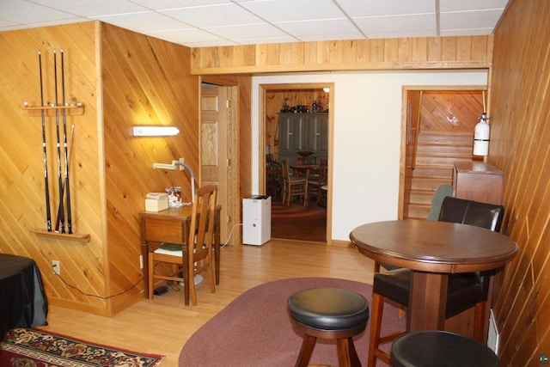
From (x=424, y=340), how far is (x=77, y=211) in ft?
9.99

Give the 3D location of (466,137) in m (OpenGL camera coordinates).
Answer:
(3.25, 0.77, -7.84)

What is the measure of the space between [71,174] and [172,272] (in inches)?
57.6

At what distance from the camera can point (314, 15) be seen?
10.9ft

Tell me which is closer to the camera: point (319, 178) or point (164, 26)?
point (164, 26)

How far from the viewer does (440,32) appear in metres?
3.78

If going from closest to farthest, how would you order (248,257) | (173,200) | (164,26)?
(164,26), (173,200), (248,257)

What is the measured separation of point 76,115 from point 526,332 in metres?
3.42

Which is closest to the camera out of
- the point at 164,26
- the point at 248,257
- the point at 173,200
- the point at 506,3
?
the point at 506,3

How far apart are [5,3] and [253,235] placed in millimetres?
3908

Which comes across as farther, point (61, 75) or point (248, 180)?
point (248, 180)

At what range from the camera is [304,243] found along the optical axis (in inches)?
249

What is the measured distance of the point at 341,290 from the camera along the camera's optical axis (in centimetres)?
248

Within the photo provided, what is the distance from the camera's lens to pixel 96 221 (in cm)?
374

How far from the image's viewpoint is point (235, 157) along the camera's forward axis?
599 cm

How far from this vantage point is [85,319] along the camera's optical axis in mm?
3762

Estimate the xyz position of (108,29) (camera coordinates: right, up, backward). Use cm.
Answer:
(-131, 121, -364)

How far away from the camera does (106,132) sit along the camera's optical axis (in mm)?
3672

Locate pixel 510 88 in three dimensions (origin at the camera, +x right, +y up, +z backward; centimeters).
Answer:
(156, 63, -307)

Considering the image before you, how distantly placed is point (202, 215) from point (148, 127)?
0.91m

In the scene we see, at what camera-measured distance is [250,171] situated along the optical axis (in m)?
6.46

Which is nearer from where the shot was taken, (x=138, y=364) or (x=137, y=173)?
(x=138, y=364)

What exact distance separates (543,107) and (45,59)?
11.8ft
